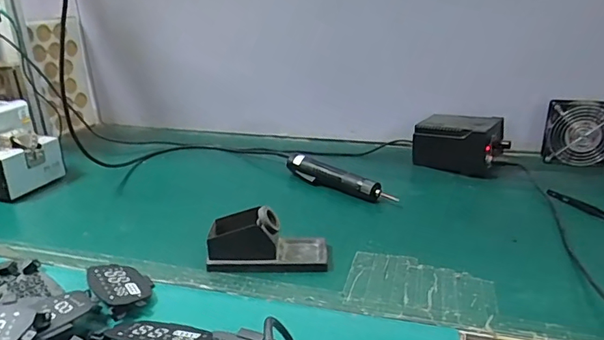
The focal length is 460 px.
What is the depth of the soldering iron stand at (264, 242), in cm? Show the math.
Edge pixels: (206, 246), (328, 246)
Real size across the view ≈ 15.8 cm
Apparent size = 328 - 206 = 122 px
Distance = focal length · real size / apparent size = 460 · 15.8 / 122 = 59.6 cm
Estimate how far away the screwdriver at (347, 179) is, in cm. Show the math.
Edge pixels: (286, 159), (398, 201)
Real size across the view ≈ 20.9 cm
Apparent size = √((398 - 286)² + (201 - 159)²) = 120 px
Distance = focal length · real size / apparent size = 460 · 20.9 / 120 = 80.1 cm
